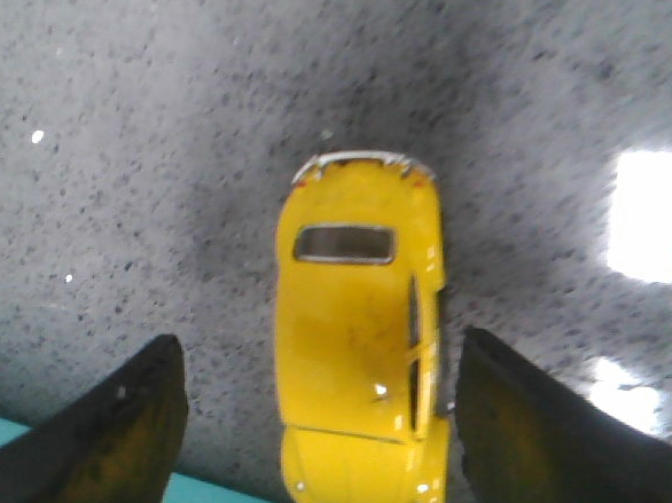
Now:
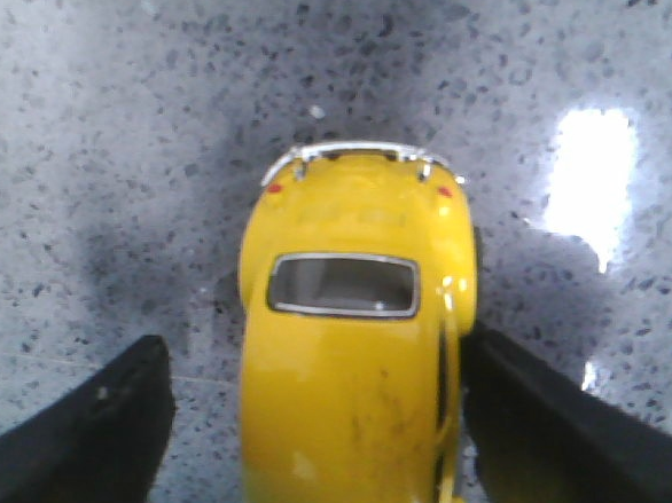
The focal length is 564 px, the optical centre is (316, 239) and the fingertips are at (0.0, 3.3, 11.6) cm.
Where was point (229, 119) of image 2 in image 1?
[265, 140]
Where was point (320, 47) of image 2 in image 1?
[327, 90]
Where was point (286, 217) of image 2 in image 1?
[307, 202]
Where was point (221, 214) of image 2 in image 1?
[260, 207]
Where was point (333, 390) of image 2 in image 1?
[335, 310]
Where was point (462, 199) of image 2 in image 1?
[431, 191]
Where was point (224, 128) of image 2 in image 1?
[261, 147]
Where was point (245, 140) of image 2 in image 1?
[276, 154]
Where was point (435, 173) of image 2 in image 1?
[412, 174]
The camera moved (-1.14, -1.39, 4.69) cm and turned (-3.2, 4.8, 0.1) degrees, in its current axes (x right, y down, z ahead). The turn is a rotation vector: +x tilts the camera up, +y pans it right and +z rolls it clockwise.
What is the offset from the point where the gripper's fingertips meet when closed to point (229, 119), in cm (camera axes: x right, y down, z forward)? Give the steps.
In image 1: (265, 140)
Lens distortion: small, but there's too little parallax to triangulate reliably
Depth ≈ 12.1 cm
Right of the camera = (x - centre x) × depth / focal length = (229 - 316) × 12.1 / 564 = -1.9 cm
Down from the camera = (y - centre y) × depth / focal length = (119 - 239) × 12.1 / 564 = -2.6 cm
From the fingertips = (right, down, depth) - fingertips = (-1.9, -2.6, 12.1) - (0.0, 3.3, 11.6) = (-1.9, -5.9, 0.5) cm
Between the fingers? no
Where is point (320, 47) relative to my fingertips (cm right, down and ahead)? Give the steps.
In image 1: (327, 90)
Lens distortion: small
Without the rotation = (327, 90) rotated by (3.2, -4.8, -0.1) degrees = (279, 55)
Parallax in x = 279 - 320 = -41 px
Pixels from centre = 279 - 316 = -37 px
Depth = (focal length × move right - pixels from centre × move ahead) / parallax = (564 × (-1.14) - (-37) × 4.69) / (-41) = (-642.96 - (-173.53)) / (-41) = -469.43 / (-41) = 11.4 cm
Right of the camera = (x - centre x) × depth / focal length = (320 - 316) × 11.4 / 564 = 0.1 cm
Down from the camera = (y - centre y) × depth / focal length = (47 - 239) × 11.4 / 564 = -3.9 cm
From the fingertips = (right, down, depth) - fingertips = (0.1, -3.9, 11.4) - (0.0, 3.3, 11.6) = (0.1, -7.2, -0.2) cm
Between the fingers? no
